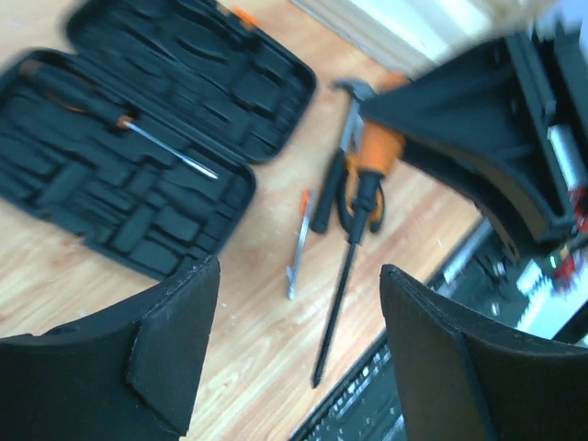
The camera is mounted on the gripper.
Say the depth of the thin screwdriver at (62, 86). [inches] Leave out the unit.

13.0

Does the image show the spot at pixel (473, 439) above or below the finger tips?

below

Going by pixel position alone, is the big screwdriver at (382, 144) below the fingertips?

no

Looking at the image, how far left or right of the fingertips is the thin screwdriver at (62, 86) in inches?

8.9 left

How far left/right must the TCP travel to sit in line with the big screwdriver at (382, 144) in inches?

1.8 right

